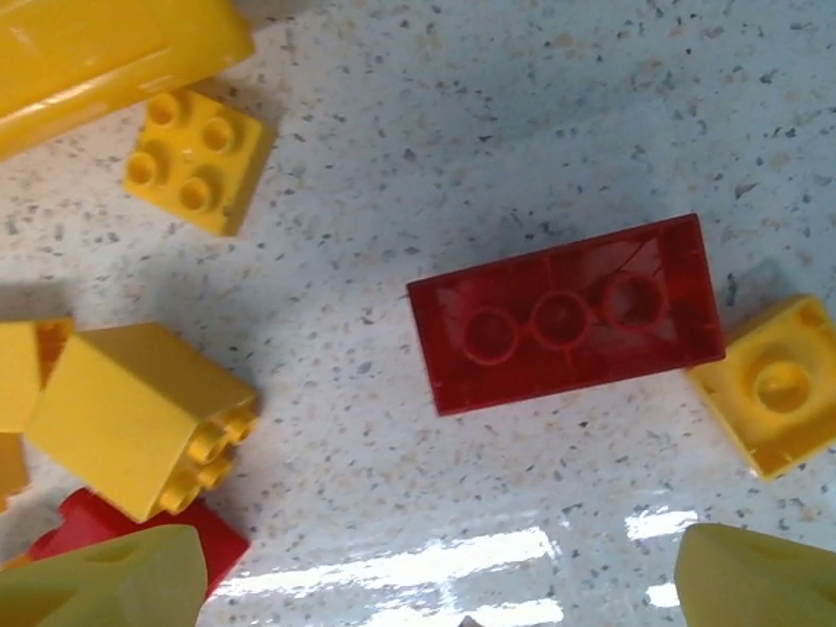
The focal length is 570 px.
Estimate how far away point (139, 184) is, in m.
0.146
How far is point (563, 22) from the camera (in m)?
0.139
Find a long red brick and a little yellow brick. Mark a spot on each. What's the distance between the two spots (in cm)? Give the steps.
Long red brick: at (569, 313), depth: about 13.0 cm
Little yellow brick: at (787, 386), depth: about 13.3 cm
Gap across the image: about 5.5 cm
Depth gap = 13.3 - 13.0 = 0.3 cm
Straight-line distance = sqrt(gap across the image^2 + depth gap^2) = sqrt(5.5^2 + 0.3^2) = 5.5 cm
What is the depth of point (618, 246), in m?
0.130
